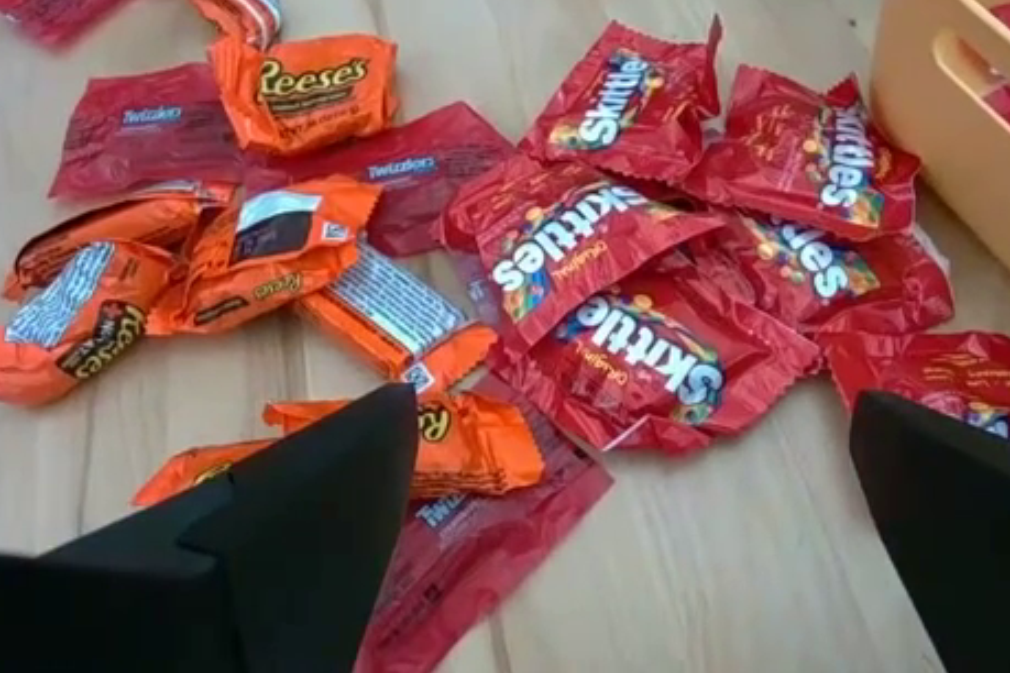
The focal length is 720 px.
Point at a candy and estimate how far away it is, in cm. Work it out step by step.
Position in the image: (804, 163)
Edge pixels: (726, 125), (913, 175)
Span in pixels = sqrt((913 - 726)**2 + (175 - 125)**2) = 194 px
Actual span ~ 6.7 cm
Depth = focal length * actual span / span in pixels = 720 * 6.7 / 194 = 24.9 cm
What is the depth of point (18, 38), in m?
0.334
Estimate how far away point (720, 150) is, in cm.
25.1
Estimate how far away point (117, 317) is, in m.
0.234
